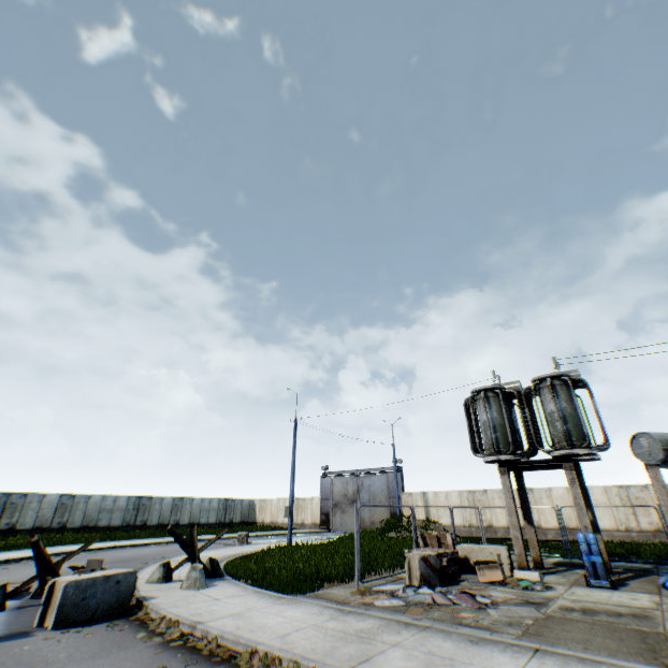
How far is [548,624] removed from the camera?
678 cm

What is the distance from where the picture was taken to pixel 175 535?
11.0 metres

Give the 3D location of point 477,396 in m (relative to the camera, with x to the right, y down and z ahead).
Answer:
(6.12, 2.77, 14.58)

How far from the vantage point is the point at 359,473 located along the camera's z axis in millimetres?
39051

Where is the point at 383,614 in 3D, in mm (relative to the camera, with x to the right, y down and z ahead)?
(1090, 6149, 7440)

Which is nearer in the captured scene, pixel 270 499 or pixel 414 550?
pixel 414 550

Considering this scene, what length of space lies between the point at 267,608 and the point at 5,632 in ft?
17.4

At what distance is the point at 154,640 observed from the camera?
662cm

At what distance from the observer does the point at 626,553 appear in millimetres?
16606

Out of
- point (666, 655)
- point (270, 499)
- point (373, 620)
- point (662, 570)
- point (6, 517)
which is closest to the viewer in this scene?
point (666, 655)

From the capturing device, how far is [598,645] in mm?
5698

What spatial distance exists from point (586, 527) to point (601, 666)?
24.5ft

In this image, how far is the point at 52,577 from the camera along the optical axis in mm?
10196

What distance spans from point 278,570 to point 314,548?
7.22m

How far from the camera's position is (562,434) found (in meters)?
11.8

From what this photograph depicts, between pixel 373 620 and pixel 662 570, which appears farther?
pixel 662 570

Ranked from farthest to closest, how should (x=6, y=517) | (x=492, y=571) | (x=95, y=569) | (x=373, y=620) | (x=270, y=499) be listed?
(x=270, y=499) > (x=6, y=517) > (x=95, y=569) > (x=492, y=571) > (x=373, y=620)

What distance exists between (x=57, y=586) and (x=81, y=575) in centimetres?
45

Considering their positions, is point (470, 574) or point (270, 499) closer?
point (470, 574)

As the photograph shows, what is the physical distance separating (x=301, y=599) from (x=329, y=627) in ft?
8.00

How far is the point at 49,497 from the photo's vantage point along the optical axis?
31.7 m

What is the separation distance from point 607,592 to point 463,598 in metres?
4.28

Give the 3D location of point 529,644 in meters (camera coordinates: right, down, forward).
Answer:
(3.31, 5.28, 5.75)
